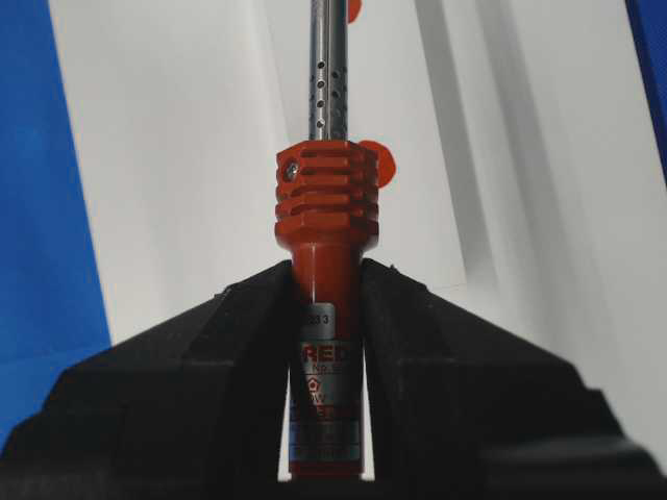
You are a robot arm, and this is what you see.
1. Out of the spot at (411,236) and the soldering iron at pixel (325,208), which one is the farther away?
the spot at (411,236)
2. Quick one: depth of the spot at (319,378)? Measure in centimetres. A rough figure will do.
14 cm
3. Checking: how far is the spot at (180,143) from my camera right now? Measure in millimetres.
270 mm
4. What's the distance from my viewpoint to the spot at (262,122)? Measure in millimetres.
269 mm
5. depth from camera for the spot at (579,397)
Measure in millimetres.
74 mm
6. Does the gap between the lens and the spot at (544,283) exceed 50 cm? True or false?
false
